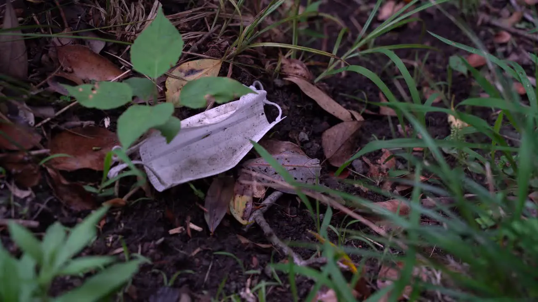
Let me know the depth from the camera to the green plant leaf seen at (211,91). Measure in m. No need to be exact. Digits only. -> 0.64
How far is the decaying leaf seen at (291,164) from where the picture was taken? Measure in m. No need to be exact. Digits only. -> 0.74
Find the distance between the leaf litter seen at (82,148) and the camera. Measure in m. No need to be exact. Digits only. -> 0.68
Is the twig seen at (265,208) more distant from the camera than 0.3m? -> Yes.
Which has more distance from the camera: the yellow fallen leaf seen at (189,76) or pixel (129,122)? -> yellow fallen leaf seen at (189,76)
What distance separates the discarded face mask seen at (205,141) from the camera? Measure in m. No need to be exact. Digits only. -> 0.71
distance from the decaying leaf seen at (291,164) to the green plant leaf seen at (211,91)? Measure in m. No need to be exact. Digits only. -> 0.16
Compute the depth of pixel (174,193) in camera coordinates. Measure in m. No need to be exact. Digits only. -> 0.69
